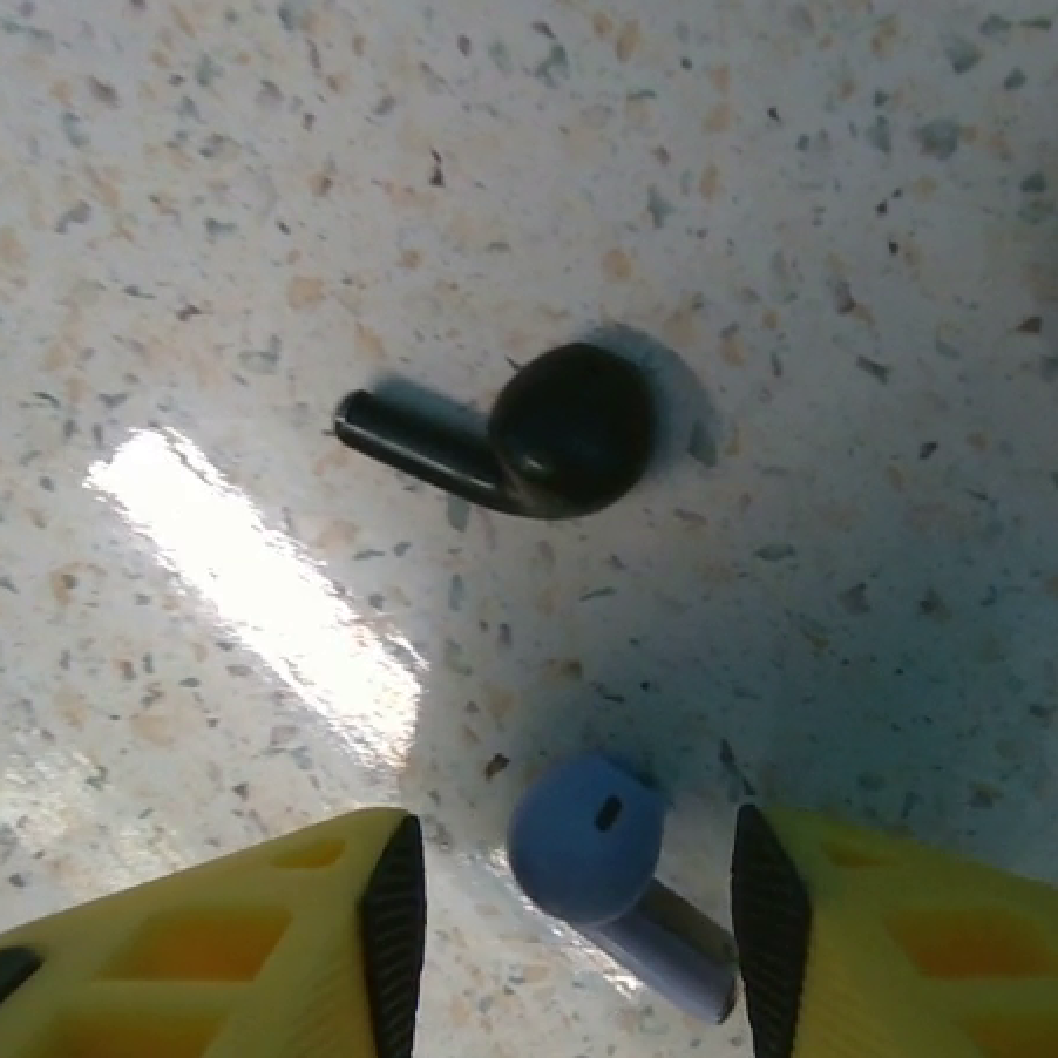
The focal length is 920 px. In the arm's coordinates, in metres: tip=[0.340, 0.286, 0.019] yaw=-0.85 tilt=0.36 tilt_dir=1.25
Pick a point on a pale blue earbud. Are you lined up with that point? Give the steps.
Pale blue earbud: pixel (589, 848)
Where the gripper would land: (577, 852)
Error right in the image ≈ 0.002 m
Error up in the image ≈ 0.002 m
Image right, in the arm's axes = (cos(yaw), sin(yaw)) = (cos(-0.85), sin(-0.85)) = (0.660, -0.751)
Image up, in the arm's axes = (-sin(yaw), cos(yaw)) = (0.751, 0.660)
Move = error right × image right + error up × image up = 0.002 × (0.660, -0.751) + 0.002 × (0.751, 0.660) = (0.003, 0.000) m
Target = tip + move = (0.340, 0.286) + (0.003, 0.000) = (0.343, 0.286) m
Length of the move = √(0.003² + 0.000²) = 0.003 m
Lined up (within 0.02 m)? 0.003 < 0.02, so yes
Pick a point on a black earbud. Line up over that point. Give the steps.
Black earbud: pixel (561, 428)
Where the gripper would land: (577, 852)
Error right in the image ≈ 0.001 m
Error up in the image ≈ 0.043 m
Image right, in the arm's axes = (cos(yaw), sin(yaw)) = (cos(-0.85), sin(-0.85)) = (0.660, -0.751)
Image up, in the arm's axes = (-sin(yaw), cos(yaw)) = (0.751, 0.660)
Move = error right × image right + error up × image up = 0.001 × (0.660, -0.751) + 0.043 × (0.751, 0.660) = (0.033, 0.028) m
Target = tip + move = (0.340, 0.286) + (0.033, 0.028) = (0.373, 0.314) m
Length of the move = √(0.033² + 0.028²) = 0.043 m
Already lined up (within 0.02 m)? 0.043 ≥ 0.02, so no
